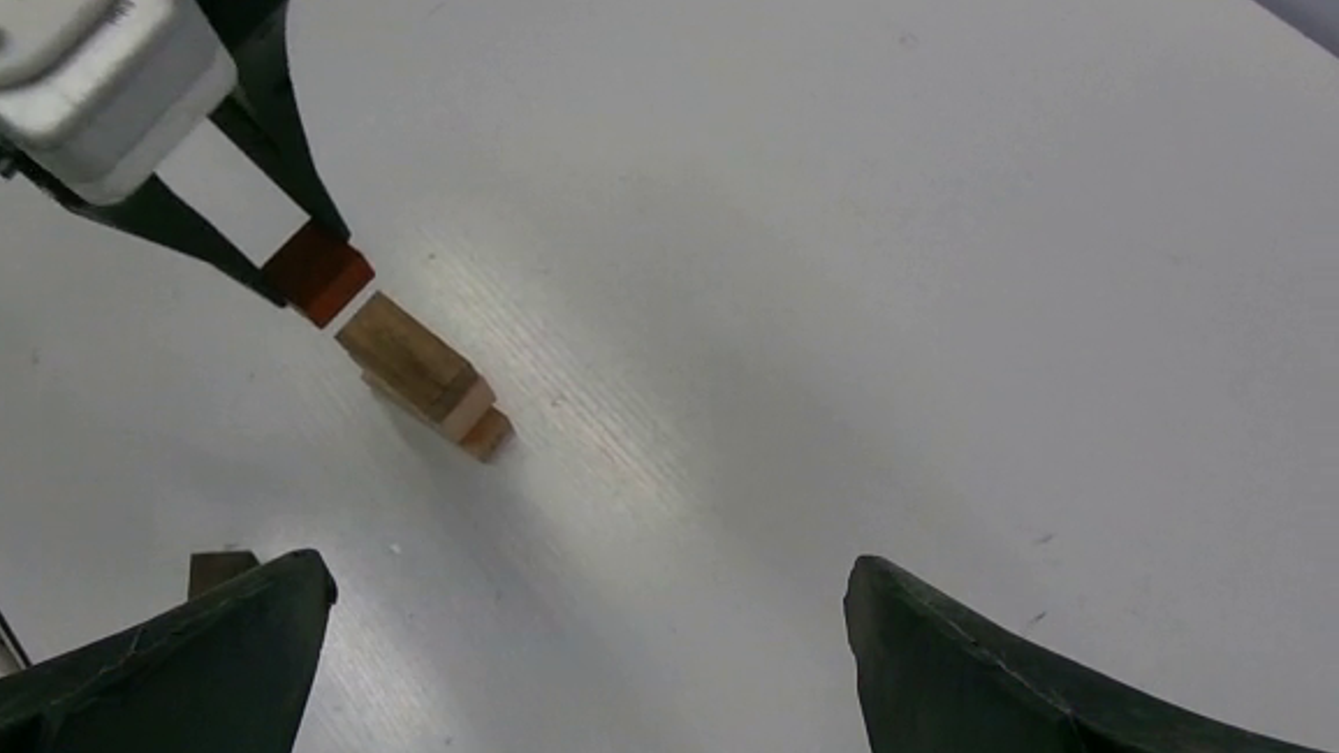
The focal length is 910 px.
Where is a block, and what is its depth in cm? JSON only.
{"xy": [316, 269], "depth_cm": 32.0}
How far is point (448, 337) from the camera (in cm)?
46.6
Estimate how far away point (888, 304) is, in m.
0.448
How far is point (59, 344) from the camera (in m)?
0.488
